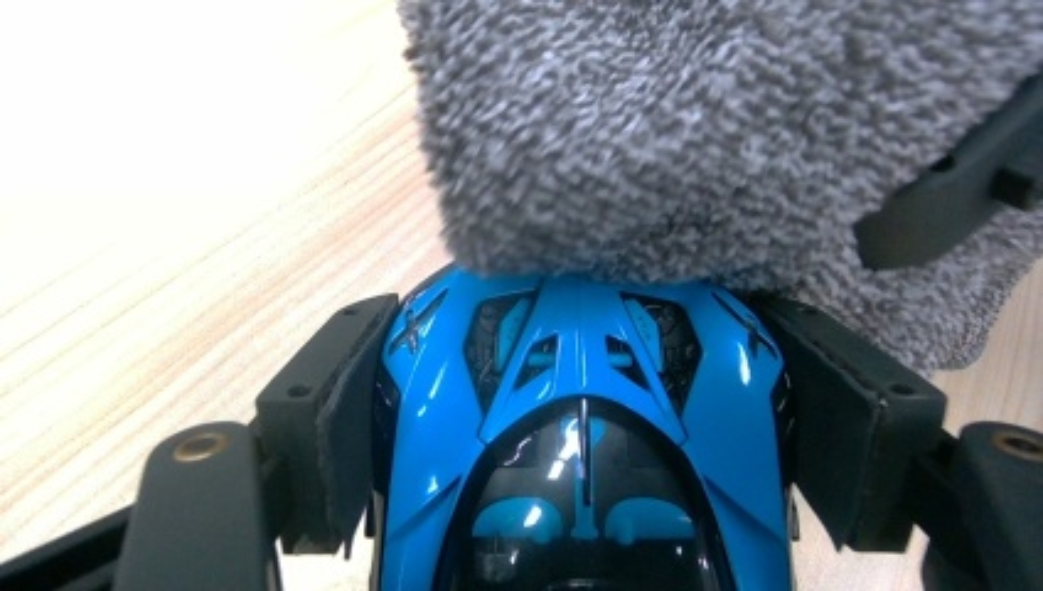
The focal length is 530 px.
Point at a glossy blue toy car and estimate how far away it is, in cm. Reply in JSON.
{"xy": [576, 471], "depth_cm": 6.8}
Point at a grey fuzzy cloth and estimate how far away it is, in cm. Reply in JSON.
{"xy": [672, 139], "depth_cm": 7.0}
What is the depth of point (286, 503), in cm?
6.4
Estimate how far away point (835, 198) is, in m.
0.074
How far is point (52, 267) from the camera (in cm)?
17.2
